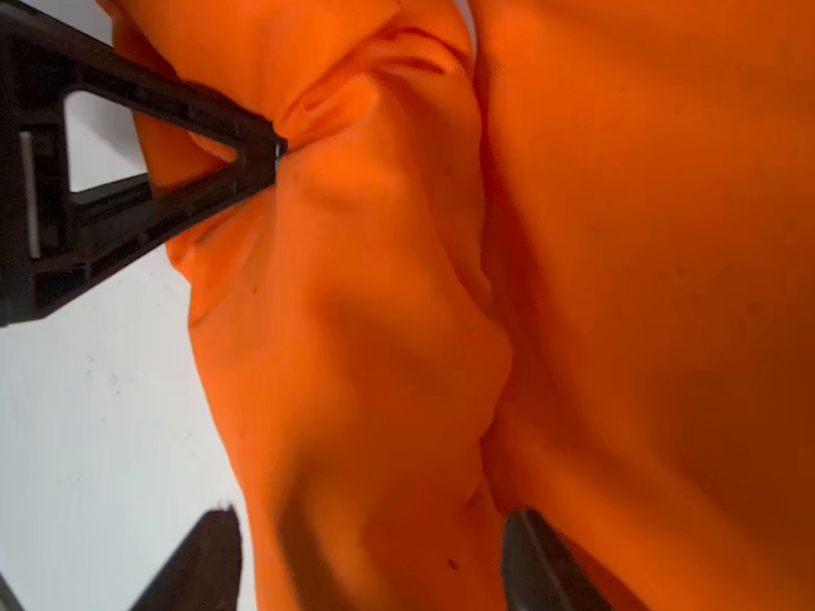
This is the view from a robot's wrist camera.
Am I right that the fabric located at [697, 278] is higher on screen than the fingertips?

Yes.

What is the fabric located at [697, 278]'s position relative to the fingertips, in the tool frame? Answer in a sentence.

To touch the fabric located at [697, 278], the robot must shift its gripper 8.3 centimetres right, 1.7 centimetres up and 5.5 centimetres forward.

